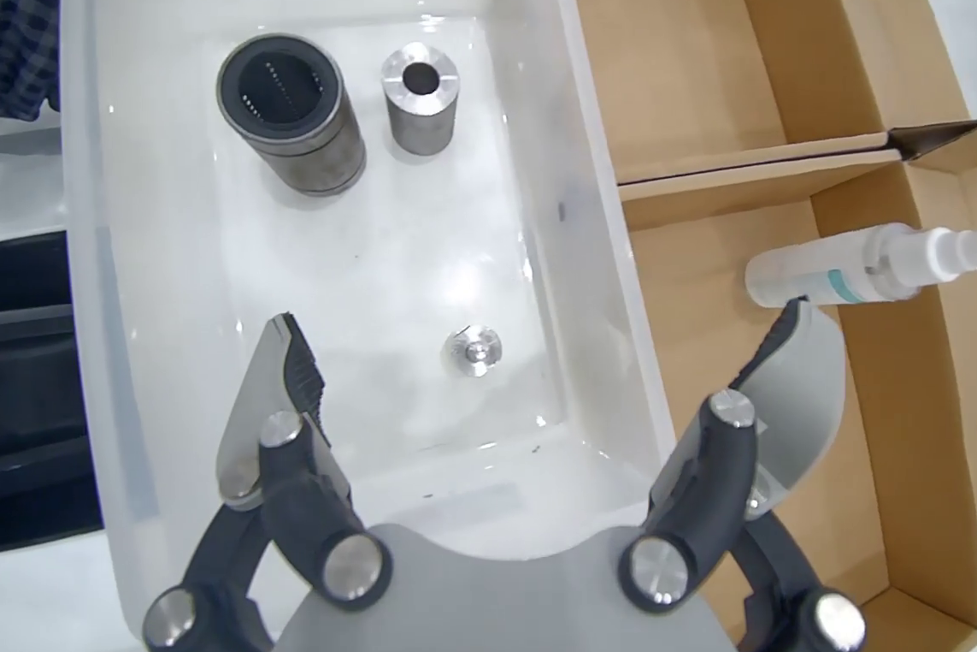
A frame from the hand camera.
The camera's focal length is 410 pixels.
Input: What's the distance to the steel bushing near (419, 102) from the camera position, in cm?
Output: 20.1
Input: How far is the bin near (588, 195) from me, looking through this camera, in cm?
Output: 17.9
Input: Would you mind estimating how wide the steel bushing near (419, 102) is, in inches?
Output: 1.4
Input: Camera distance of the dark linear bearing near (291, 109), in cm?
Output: 20.6
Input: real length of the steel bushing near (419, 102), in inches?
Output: 2.3
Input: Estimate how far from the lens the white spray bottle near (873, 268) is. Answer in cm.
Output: 19.5
